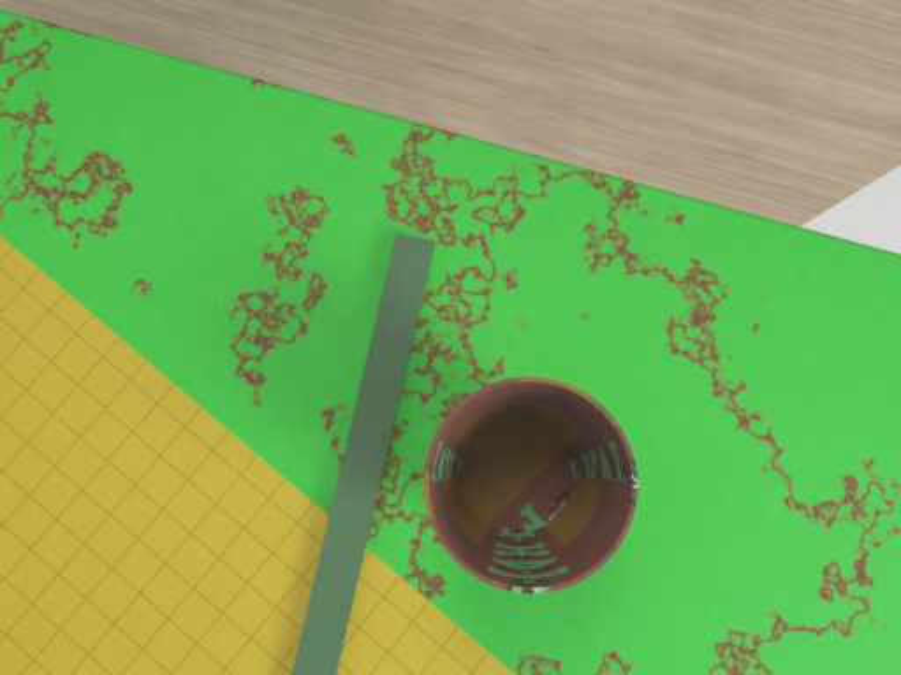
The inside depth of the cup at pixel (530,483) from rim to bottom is 2.0 in.
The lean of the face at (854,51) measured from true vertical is 0 deg.
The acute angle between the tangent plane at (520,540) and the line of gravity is 15 deg.
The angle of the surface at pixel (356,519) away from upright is 90 deg.
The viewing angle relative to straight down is 7 deg.
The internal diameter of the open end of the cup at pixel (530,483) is 2.2 in.
